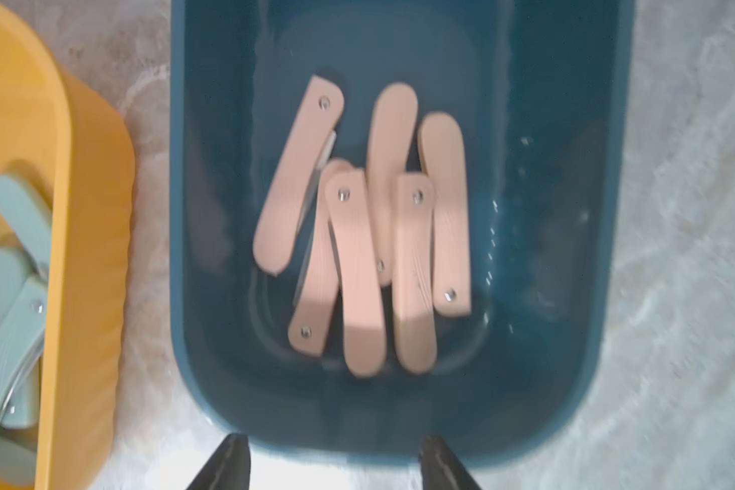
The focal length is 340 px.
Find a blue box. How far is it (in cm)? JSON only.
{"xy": [218, 195], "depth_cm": 15.7}
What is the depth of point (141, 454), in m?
0.211
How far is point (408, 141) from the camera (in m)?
0.177
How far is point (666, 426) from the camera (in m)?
0.197
